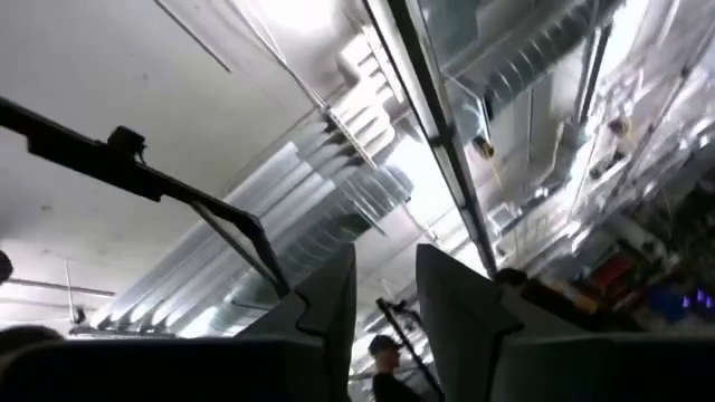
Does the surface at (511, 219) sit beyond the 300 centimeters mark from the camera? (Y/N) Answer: Y
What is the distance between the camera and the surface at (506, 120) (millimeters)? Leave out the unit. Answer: 3797
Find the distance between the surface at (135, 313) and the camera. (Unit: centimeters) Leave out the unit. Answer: 232.6
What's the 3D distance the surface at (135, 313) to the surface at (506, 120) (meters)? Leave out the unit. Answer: 3.698
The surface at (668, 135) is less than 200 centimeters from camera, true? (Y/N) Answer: N
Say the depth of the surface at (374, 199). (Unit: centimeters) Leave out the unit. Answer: 301.6
